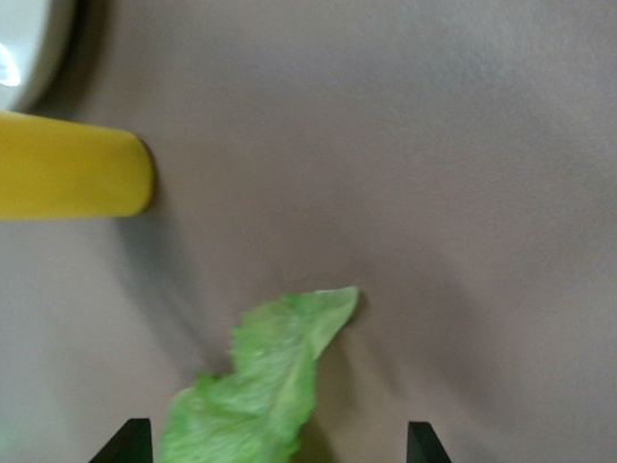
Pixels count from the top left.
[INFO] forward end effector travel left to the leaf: 4.8 cm
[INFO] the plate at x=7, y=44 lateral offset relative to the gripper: left: 18.9 cm
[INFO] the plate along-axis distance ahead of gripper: 14.7 cm
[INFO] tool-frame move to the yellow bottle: left: 11.1 cm, up: 10.1 cm, forward: 2.8 cm
